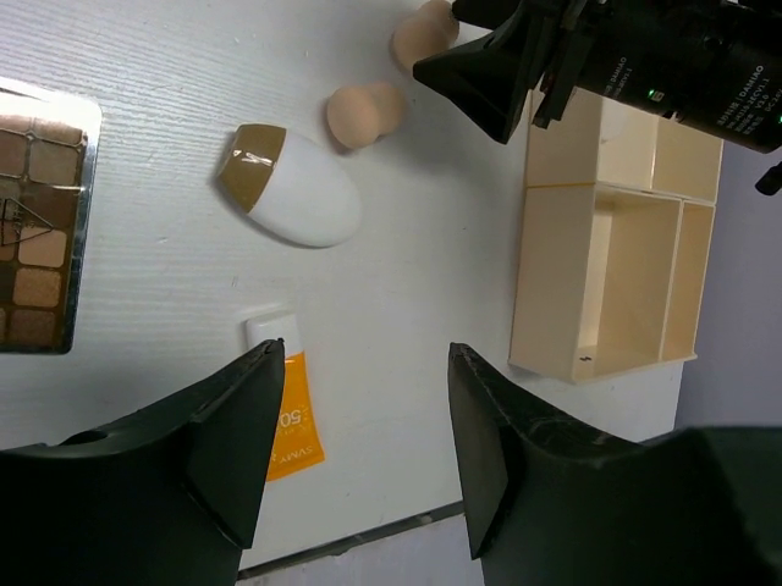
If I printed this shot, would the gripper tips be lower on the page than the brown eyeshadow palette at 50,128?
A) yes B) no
A
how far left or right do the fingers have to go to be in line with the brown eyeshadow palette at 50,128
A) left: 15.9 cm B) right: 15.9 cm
A
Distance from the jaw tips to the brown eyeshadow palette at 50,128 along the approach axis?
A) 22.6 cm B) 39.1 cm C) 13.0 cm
C
